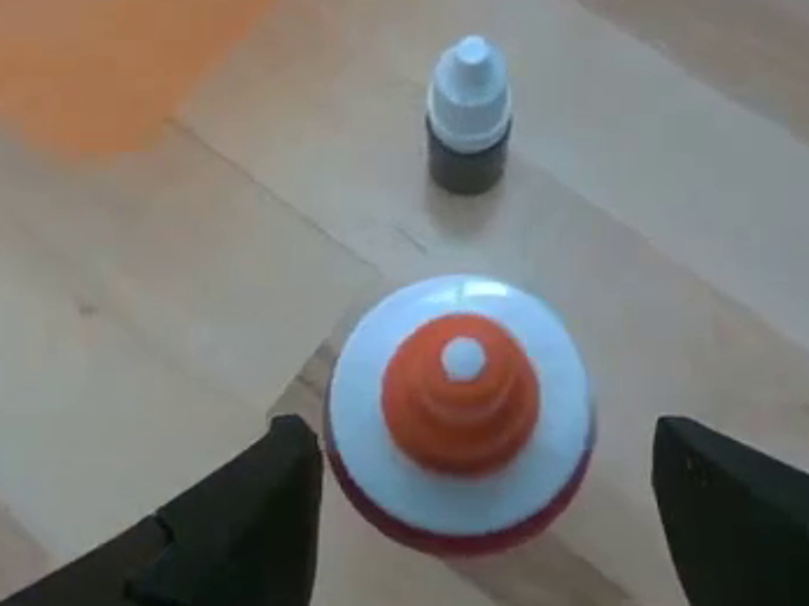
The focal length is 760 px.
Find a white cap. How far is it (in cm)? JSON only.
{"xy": [469, 110], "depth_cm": 14.8}
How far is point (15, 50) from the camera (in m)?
0.198
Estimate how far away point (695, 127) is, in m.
0.186
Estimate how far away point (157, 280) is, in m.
0.182
